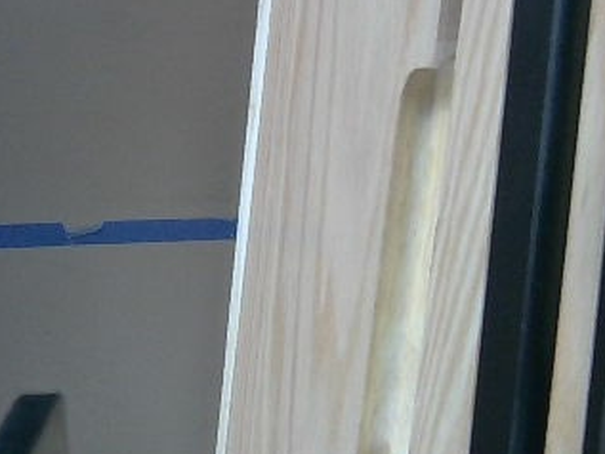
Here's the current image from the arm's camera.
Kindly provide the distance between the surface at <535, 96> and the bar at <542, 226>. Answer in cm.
Roughly 2.1 cm.
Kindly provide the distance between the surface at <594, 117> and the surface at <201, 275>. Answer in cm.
Roughly 24.1 cm.
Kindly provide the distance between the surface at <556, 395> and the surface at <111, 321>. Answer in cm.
Roughly 23.8 cm.
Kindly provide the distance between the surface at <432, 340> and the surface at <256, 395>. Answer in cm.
Roughly 13.8 cm.
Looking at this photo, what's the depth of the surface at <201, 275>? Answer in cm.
Roughly 38.9 cm.
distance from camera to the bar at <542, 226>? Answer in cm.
Roughly 14.4 cm.
